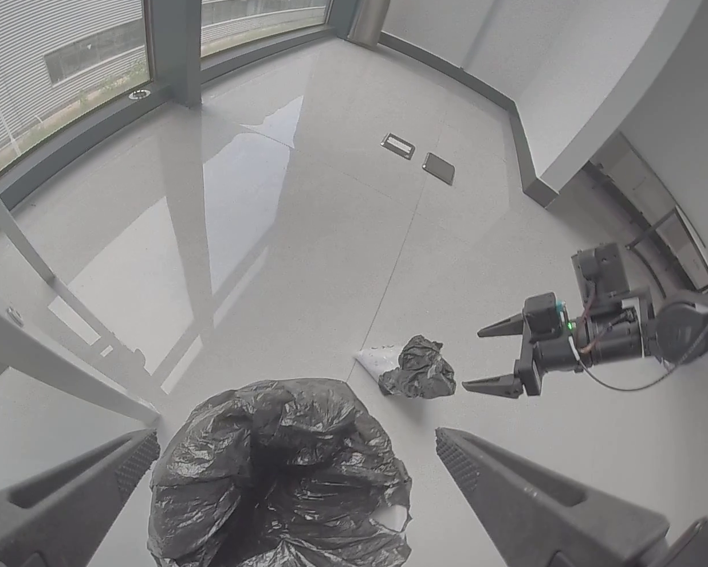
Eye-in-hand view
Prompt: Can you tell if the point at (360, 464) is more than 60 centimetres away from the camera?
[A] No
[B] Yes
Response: A

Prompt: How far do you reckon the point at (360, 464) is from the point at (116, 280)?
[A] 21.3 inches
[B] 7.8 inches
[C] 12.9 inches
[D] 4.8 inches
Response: A

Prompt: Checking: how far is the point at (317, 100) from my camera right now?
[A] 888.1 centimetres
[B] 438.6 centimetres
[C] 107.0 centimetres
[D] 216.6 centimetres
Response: C

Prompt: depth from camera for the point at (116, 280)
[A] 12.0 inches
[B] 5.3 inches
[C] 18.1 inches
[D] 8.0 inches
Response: C

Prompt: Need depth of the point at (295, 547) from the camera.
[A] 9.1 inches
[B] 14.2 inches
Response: A

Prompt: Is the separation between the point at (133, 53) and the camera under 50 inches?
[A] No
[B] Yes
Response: B

